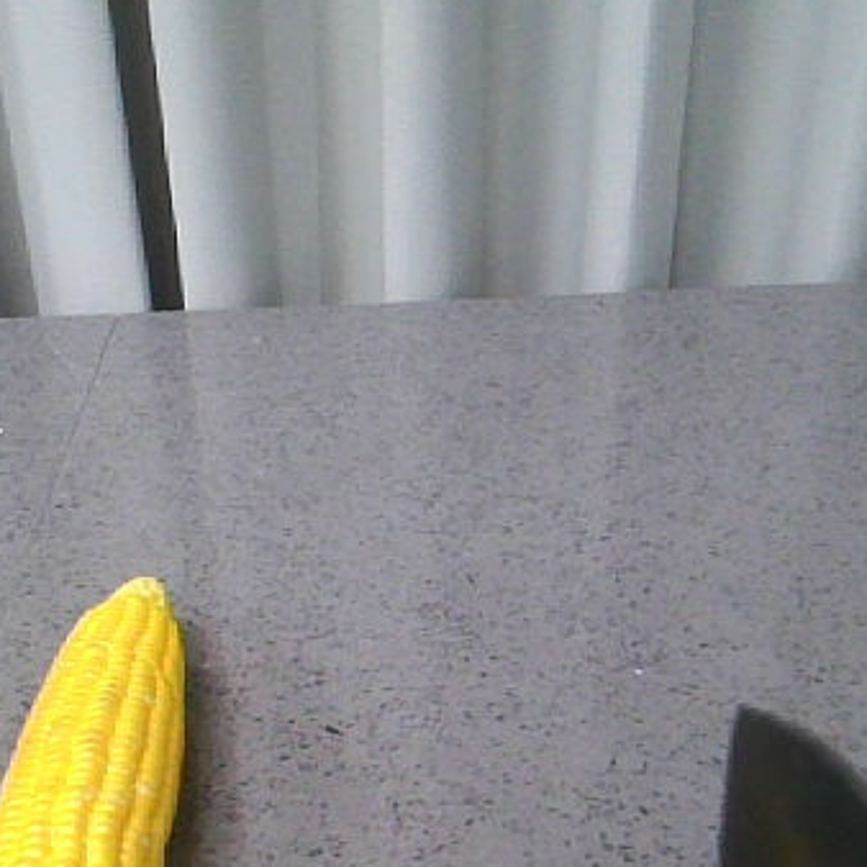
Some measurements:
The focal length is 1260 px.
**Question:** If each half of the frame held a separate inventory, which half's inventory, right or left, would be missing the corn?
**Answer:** right

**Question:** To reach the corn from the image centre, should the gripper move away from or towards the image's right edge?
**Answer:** away from

